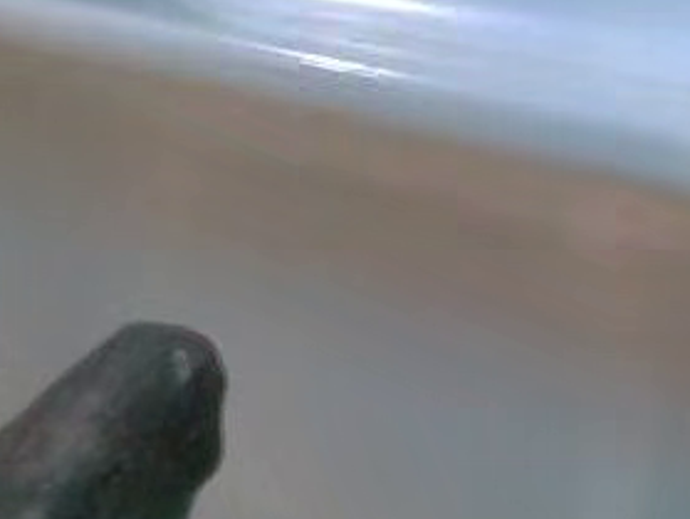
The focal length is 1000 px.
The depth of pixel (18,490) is 0.069 meters.
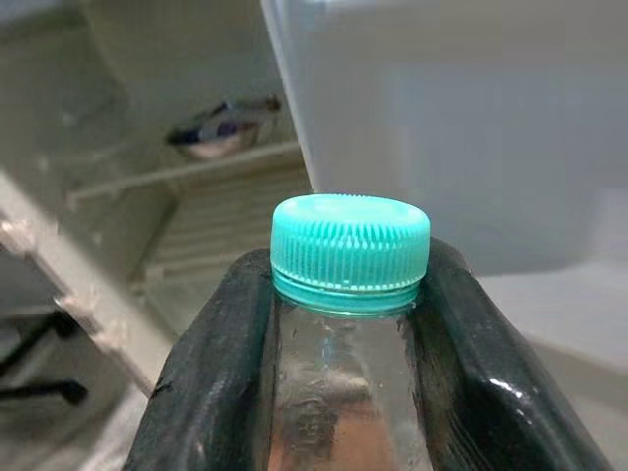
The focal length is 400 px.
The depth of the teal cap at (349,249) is 0.065 meters.
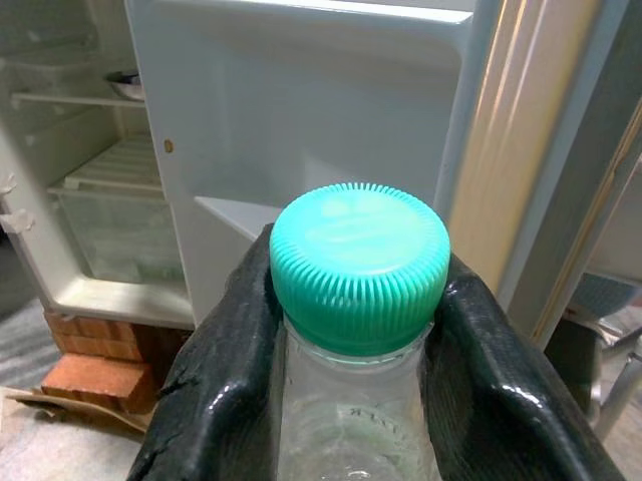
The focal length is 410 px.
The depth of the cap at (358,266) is 0.064 meters.
